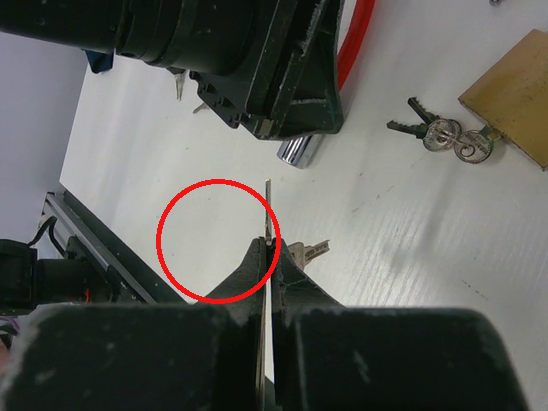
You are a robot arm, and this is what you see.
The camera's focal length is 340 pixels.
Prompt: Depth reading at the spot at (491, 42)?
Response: 18.6 centimetres.

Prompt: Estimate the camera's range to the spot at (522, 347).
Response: 16.1 centimetres.

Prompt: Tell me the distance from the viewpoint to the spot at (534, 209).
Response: 16.5 centimetres.

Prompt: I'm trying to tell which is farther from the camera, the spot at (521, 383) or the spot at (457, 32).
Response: The spot at (457, 32).

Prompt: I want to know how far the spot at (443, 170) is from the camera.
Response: 19.5 centimetres.

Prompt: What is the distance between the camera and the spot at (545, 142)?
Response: 15.2 centimetres.

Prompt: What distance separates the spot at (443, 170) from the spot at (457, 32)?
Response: 8.4 centimetres.

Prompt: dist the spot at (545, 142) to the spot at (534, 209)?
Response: 3.4 centimetres.

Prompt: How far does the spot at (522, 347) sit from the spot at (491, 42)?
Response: 16.3 centimetres.

